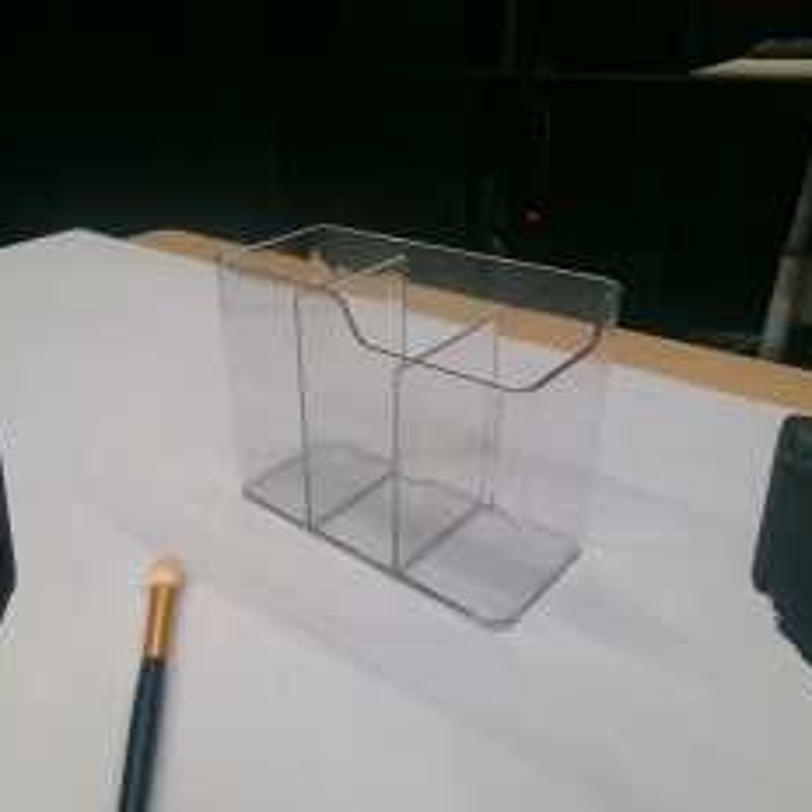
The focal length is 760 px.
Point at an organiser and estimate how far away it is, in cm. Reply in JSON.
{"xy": [418, 428], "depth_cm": 23.3}
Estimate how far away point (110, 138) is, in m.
1.23
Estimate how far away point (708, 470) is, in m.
0.32
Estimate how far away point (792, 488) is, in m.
0.08
